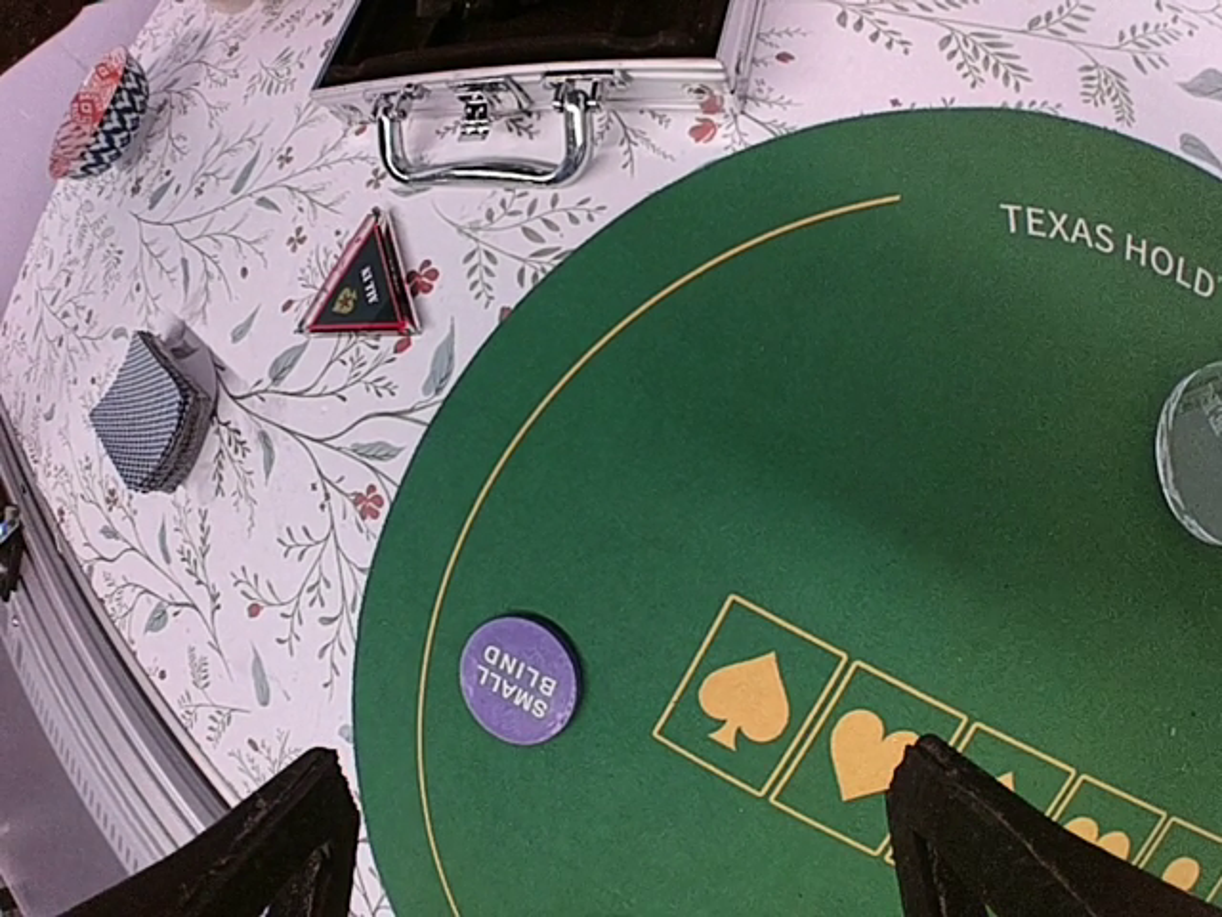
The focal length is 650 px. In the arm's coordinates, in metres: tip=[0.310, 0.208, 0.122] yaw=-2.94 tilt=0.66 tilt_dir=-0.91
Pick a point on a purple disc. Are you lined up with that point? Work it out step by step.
Purple disc: pixel (520, 669)
Spot straight below the gripper: (736, 664)
Error right in the image: about -0.074 m
Error up in the image: about -0.004 m
Image right, in the arm's axes = (cos(yaw), sin(yaw)) = (cos(-2.94), sin(-2.94)) = (-0.980, -0.200)
Image up, in the arm's axes = (-sin(yaw), cos(yaw)) = (0.200, -0.980)
Move = error right * image right + error up * image up = -0.074 * (-0.980, -0.200) + (-0.004) * (0.200, -0.980) = (0.072, 0.019) m
Goal = tip + move = (0.310, 0.208) + (0.072, 0.019) = (0.382, 0.227) m
Length of the move = sqrt(0.072^2 + 0.019^2) = 0.074 m
Lined up (within 0.02 m)? 0.074 >= 0.02, so no
